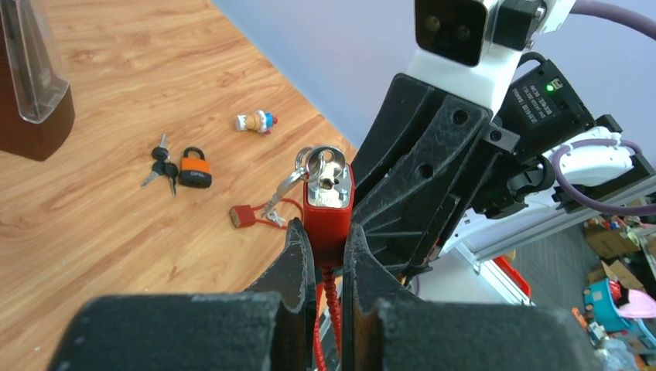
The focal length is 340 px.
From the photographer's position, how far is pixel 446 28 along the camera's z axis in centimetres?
17.6

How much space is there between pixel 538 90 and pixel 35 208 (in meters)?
0.516

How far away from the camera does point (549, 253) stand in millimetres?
3322

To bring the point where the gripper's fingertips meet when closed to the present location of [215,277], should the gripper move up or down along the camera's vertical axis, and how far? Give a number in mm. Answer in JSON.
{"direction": "down", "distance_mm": 106}

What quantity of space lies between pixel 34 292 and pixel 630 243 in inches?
201.16

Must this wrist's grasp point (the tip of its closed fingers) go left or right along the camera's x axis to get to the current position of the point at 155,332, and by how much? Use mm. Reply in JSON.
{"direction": "left", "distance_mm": 16}

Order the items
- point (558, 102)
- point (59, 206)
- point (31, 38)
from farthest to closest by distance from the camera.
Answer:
point (59, 206), point (31, 38), point (558, 102)

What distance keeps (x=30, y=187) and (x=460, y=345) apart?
1.694 feet

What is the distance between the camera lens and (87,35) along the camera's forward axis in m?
0.542

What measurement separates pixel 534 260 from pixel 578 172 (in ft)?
10.373

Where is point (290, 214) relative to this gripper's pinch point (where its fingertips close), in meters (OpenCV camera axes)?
(-0.076, 0.029, 0.447)

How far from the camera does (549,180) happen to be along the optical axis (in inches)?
12.23

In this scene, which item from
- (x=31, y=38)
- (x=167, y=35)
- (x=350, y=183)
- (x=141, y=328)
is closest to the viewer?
(x=141, y=328)

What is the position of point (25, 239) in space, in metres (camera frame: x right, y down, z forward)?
(-0.340, 0.056, 0.364)

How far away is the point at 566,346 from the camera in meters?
0.032

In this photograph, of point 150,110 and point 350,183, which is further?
point 150,110

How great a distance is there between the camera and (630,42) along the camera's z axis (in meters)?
0.554

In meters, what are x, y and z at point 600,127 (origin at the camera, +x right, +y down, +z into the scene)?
(0.333, -0.077, 0.413)

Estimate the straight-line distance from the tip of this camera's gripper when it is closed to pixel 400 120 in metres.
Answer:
0.072

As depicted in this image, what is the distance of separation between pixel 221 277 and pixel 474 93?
41.0 cm

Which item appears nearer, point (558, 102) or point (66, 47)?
point (558, 102)

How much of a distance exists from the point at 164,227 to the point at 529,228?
2.538ft

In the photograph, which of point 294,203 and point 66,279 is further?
point 294,203

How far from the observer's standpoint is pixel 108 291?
1.261ft

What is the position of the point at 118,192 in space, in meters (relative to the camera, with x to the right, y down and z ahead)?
(-0.289, 0.006, 0.445)

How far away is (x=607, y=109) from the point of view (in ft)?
2.006

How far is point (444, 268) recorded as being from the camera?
782 mm
